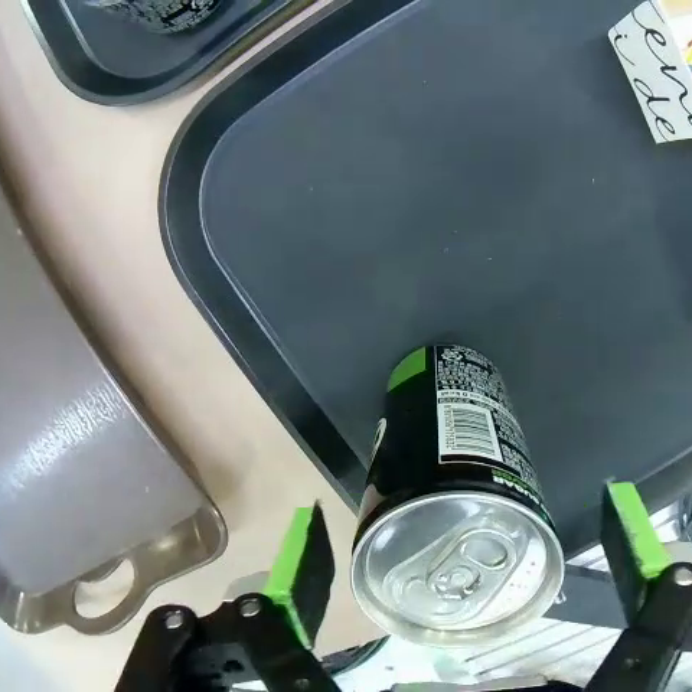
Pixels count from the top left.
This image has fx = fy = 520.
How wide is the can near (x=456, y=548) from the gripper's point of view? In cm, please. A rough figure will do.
5
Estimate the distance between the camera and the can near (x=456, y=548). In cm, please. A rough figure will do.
12
